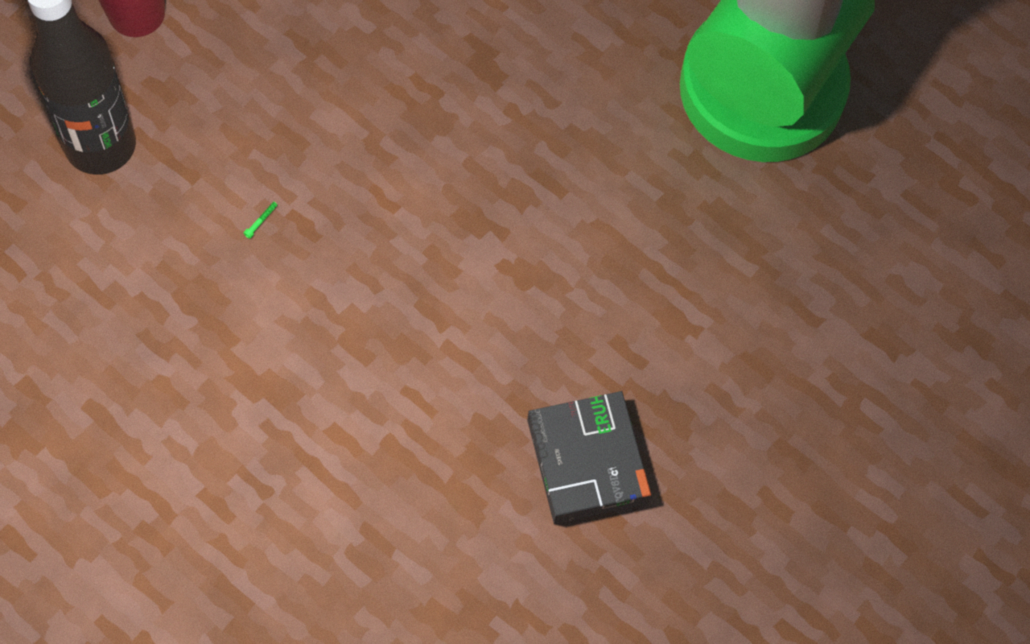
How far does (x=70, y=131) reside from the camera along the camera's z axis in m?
1.467

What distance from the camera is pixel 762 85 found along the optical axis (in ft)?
4.816

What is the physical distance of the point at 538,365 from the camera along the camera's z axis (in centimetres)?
148.3

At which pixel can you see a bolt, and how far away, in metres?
(259, 220), 1.516 metres

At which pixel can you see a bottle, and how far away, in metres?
(80, 89), 1.408 metres

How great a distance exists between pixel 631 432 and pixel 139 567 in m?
0.391

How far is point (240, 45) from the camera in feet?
5.204

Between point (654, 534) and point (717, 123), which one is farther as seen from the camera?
point (717, 123)

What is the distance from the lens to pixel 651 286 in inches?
59.61

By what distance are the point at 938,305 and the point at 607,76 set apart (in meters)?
0.341

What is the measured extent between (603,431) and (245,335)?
0.978 ft

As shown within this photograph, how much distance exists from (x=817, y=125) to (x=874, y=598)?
39.5 centimetres

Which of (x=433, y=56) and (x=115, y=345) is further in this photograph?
(x=433, y=56)

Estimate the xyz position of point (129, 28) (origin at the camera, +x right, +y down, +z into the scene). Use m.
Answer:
(-0.327, -0.249, 1.569)

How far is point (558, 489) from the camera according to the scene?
1.419 meters

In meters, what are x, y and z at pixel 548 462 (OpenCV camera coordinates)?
(0.026, 0.108, 1.427)

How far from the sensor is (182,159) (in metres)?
1.542

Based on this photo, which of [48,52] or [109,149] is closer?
[48,52]

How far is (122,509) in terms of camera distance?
1.423 metres
